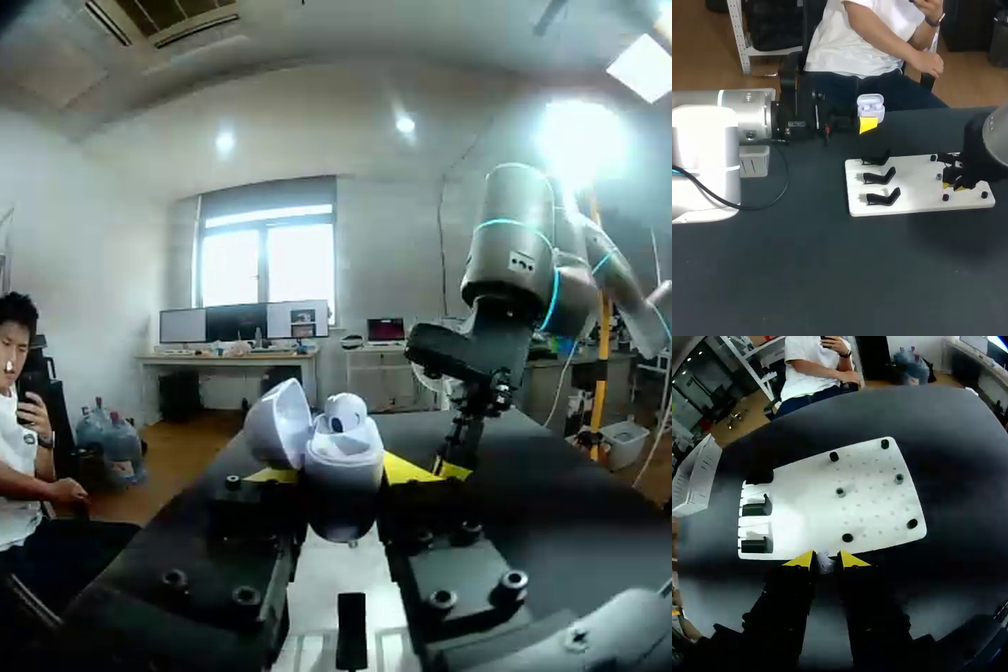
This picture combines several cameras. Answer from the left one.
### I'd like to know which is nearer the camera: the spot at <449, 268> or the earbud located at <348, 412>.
earbud located at <348, 412>

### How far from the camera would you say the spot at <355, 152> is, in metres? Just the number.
2.406

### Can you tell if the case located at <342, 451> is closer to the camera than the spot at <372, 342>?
yes

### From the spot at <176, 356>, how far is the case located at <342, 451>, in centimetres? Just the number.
261.3

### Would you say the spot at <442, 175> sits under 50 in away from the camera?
no

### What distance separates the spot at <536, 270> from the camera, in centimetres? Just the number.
22.7

